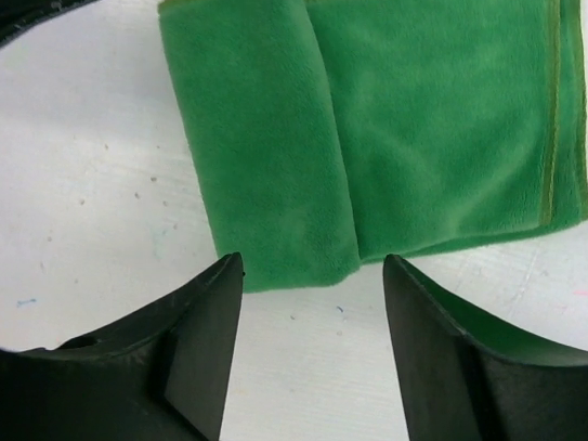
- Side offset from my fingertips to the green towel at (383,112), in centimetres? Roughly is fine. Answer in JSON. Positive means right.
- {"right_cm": 4}
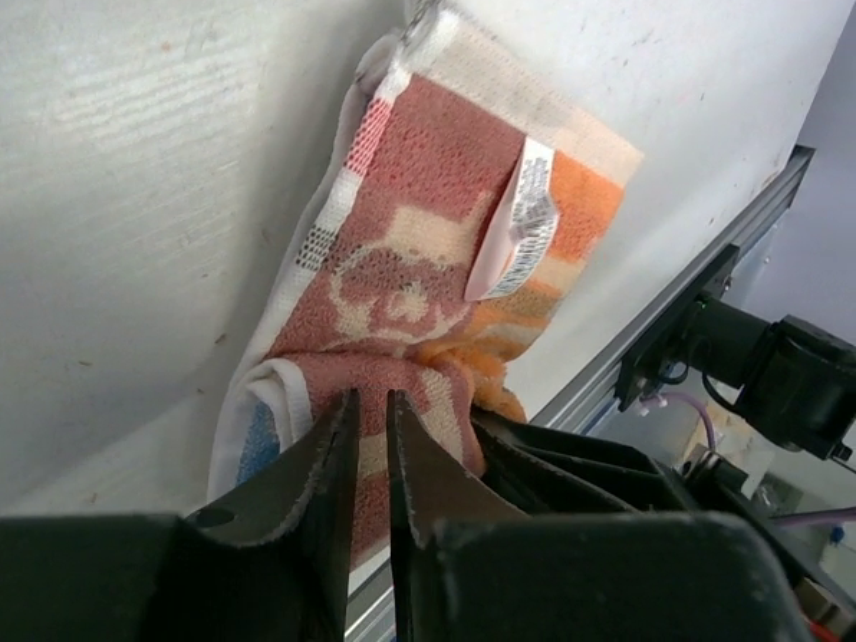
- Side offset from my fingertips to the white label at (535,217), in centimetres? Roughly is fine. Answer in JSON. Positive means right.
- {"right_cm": 5}
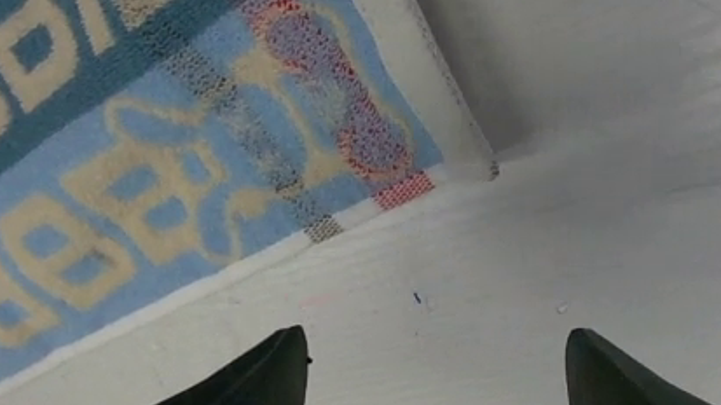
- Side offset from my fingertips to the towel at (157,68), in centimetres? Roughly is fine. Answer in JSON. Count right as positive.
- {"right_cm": -8}
